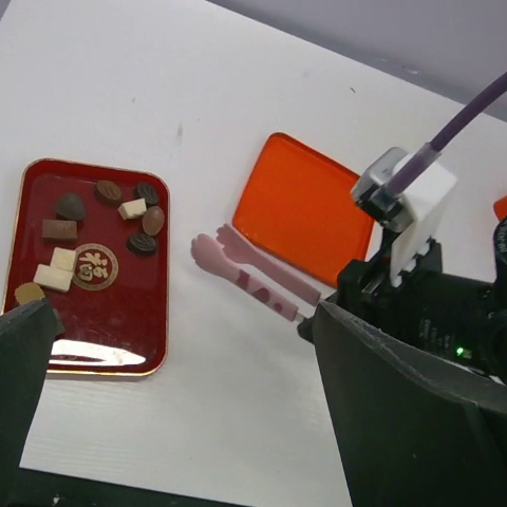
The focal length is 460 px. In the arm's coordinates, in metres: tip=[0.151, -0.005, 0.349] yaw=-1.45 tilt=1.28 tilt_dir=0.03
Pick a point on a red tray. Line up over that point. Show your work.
Red tray: at (113, 312)
Going straight down, the gripper lands at: (101, 398)
Gap right in the image ≈ 0.005 m
Gap up in the image ≈ 0.090 m
Image right, in the arm's axes = (cos(yaw), sin(yaw)) = (cos(-1.45), sin(-1.45)) = (0.121, -0.993)
Image up, in the arm's axes = (-sin(yaw), cos(yaw)) = (0.993, 0.121)
Move = gap right × image right + gap up × image up = 0.005 × (0.121, -0.993) + 0.090 × (0.993, 0.121) = (0.090, 0.006) m
Goal = tip + move = (0.151, -0.005) + (0.090, 0.006) = (0.241, 0.001) m
Length of the move = √(0.090² + 0.006²) = 0.090 m
Lined up to begin with (within 0.02 m)? 0.090 ≥ 0.02, so no
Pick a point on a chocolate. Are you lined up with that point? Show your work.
Chocolate: at (154, 217)
Going straight down, the gripper lands at: (101, 398)
Gap right in the image ≈ 0.043 m
Gap up in the image ≈ 0.201 m
Image right, in the arm's axes = (cos(yaw), sin(yaw)) = (cos(-1.45), sin(-1.45)) = (0.121, -0.993)
Image up, in the arm's axes = (-sin(yaw), cos(yaw)) = (0.993, 0.121)
Move = gap right × image right + gap up × image up = 0.043 × (0.121, -0.993) + 0.201 × (0.993, 0.121) = (0.205, -0.018) m
Goal = tip + move = (0.151, -0.005) + (0.205, -0.018) = (0.356, -0.023) m
Length of the move = √(0.205² + (-0.018)²) = 0.206 m
Lined up (within 0.02 m)? 0.206 ≥ 0.02, so no
